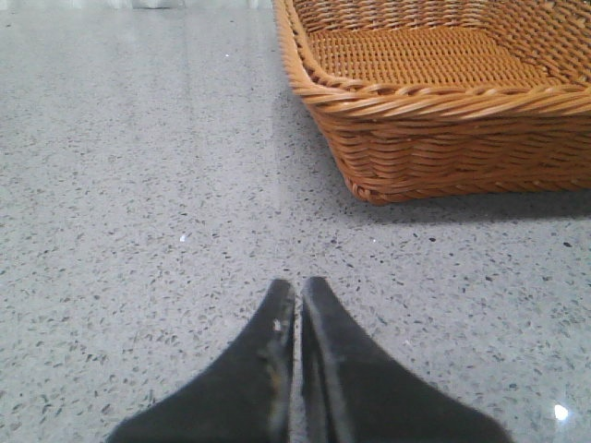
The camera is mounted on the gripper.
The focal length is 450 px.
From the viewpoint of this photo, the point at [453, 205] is 23 cm away.
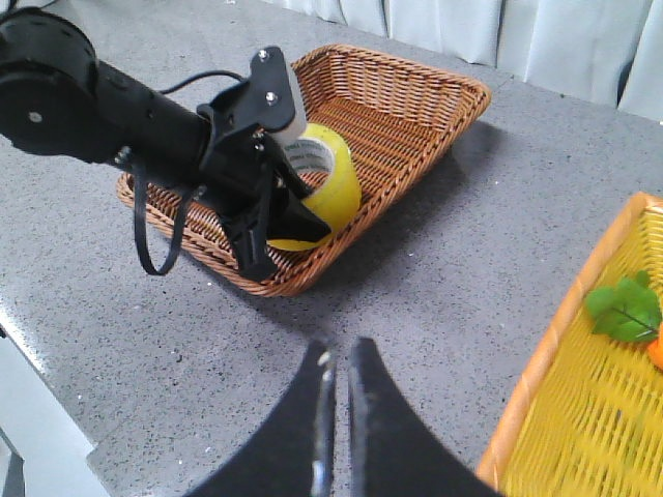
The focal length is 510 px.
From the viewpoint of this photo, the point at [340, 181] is 43 cm away.
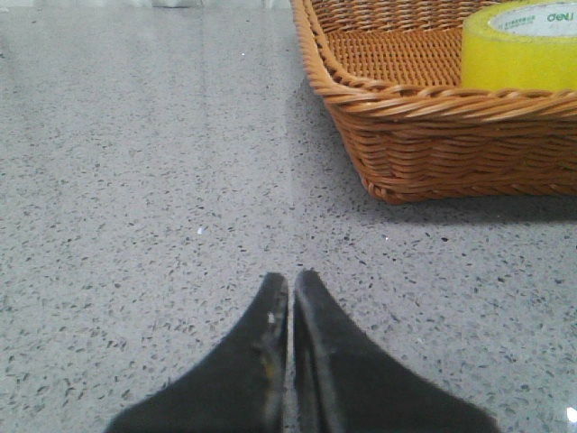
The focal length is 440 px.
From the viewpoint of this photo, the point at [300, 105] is 33 cm away.
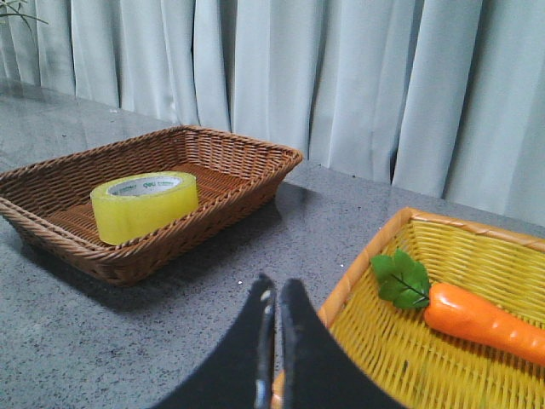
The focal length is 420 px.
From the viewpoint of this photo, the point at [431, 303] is 36 cm away.
